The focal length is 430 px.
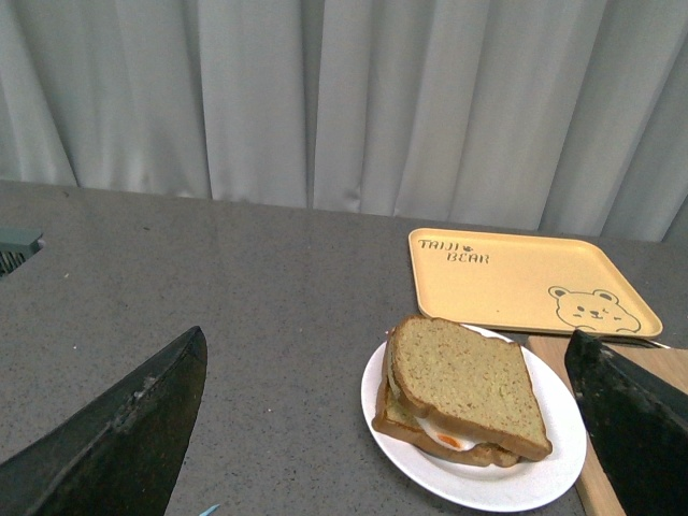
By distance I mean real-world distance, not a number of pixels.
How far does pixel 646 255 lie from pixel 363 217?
0.48 metres

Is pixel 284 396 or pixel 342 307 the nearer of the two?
pixel 284 396

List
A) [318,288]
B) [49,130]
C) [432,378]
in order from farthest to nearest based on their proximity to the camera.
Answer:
[49,130], [318,288], [432,378]

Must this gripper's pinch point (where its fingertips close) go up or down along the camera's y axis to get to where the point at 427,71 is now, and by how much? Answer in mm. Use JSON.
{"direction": "up", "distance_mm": 293}

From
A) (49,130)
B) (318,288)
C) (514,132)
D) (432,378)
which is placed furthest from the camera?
(49,130)

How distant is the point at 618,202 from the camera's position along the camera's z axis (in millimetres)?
730

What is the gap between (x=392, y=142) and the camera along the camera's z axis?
68.8 centimetres

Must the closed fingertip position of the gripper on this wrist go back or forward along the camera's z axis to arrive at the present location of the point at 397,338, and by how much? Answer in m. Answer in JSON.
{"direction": "forward", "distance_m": 0.279}

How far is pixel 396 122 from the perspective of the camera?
67.0cm

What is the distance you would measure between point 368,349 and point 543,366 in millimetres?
183

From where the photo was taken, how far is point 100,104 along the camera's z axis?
71.0 cm

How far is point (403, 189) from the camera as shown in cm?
72.4

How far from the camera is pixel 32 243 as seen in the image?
62.0 cm

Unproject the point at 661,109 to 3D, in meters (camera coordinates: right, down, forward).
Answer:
(0.483, -0.235, 0.645)

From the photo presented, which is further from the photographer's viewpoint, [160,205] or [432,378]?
[160,205]

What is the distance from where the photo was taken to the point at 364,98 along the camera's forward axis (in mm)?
650

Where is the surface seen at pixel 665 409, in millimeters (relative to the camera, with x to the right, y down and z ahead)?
(55, 24, 72)

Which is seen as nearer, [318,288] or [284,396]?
[284,396]

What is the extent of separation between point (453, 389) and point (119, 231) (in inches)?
22.06

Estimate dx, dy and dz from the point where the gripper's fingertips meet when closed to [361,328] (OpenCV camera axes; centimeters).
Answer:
(1.2, 5.8, 41.1)

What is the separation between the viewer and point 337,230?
2.334 ft

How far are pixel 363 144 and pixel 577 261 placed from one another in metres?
0.39

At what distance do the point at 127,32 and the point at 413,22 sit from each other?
40.9 centimetres

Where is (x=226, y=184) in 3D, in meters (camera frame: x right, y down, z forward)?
(-0.209, -0.142, 0.764)

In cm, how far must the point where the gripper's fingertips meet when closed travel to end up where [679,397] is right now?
5.6

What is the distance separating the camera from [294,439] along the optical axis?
0.38 metres

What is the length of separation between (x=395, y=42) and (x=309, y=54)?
0.419 ft
